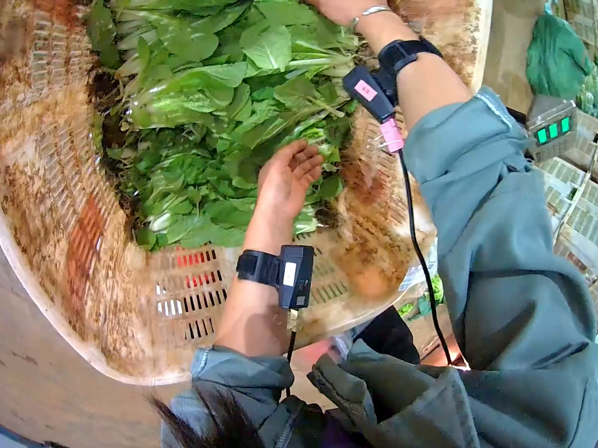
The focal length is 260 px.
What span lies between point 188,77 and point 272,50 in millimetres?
110

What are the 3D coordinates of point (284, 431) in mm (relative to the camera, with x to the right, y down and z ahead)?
(-16, 182, 175)

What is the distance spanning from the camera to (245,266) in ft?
0.977

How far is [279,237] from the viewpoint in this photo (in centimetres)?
31.3

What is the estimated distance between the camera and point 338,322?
36.7cm

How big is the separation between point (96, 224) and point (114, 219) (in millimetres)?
76

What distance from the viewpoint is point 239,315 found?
10.76 inches

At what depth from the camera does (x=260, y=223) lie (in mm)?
313

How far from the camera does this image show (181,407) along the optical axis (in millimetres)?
191

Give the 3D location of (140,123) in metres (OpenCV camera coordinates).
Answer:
(-0.238, -0.148, 0.317)

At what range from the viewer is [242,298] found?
0.283 m

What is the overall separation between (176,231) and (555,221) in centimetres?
146.5

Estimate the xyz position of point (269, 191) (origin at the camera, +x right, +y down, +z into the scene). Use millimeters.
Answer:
(-36, -39, 316)

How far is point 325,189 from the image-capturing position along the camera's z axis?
0.509m

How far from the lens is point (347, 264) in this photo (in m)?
0.454
